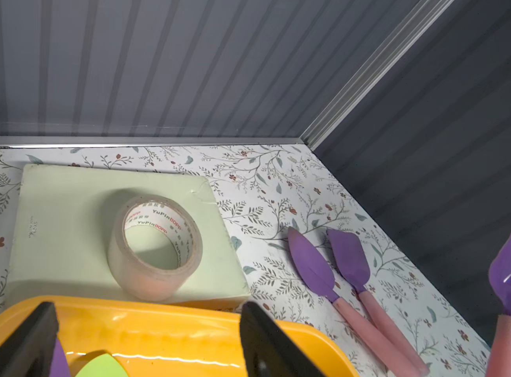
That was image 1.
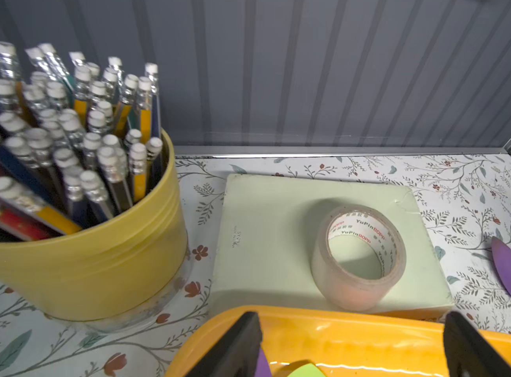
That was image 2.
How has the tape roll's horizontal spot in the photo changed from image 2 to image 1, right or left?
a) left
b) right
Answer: a
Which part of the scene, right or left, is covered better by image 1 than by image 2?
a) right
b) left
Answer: a
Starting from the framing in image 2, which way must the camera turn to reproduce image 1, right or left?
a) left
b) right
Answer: b
